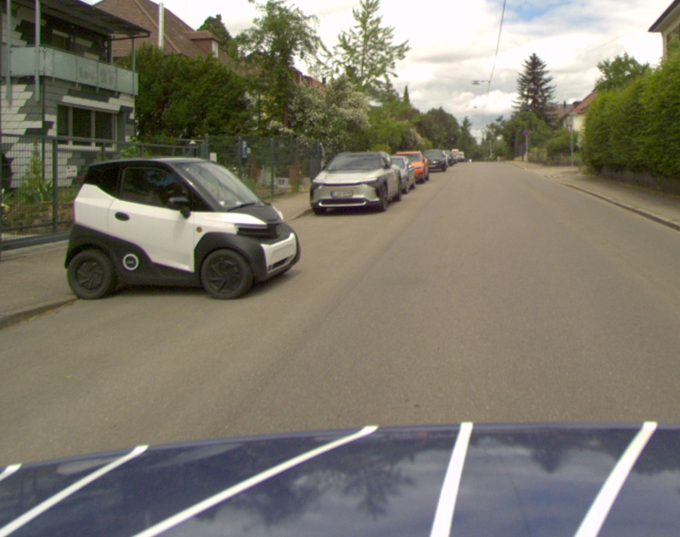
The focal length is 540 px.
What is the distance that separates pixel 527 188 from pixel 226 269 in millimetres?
17716

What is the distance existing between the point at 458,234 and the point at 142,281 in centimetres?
594

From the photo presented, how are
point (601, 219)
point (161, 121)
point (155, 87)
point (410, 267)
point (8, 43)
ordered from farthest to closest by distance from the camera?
point (161, 121) > point (155, 87) > point (8, 43) > point (601, 219) > point (410, 267)

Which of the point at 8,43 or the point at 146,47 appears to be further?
the point at 146,47

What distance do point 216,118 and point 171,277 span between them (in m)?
20.8

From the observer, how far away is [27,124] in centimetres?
1958

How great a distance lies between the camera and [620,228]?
34.4ft

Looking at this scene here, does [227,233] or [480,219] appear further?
[480,219]

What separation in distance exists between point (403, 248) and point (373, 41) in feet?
82.2

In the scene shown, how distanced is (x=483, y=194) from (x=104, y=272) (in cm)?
1473

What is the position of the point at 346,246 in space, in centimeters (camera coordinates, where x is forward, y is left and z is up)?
(1014, -22, 42)

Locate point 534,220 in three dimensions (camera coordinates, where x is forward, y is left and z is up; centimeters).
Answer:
(1208, -456, 102)

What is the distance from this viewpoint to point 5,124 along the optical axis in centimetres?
1974

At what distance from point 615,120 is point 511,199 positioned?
4853 mm

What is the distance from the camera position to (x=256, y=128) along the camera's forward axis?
2615 cm

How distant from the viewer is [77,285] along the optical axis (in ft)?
22.7

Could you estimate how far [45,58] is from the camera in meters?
19.1

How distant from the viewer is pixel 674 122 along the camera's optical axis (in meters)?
11.1

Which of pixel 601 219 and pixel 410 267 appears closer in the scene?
pixel 410 267

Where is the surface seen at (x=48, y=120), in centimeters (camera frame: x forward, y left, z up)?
(1965, 907, 496)

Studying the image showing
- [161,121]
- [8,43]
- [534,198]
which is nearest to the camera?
[534,198]

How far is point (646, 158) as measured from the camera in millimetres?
13618

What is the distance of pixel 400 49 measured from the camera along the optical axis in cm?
3071
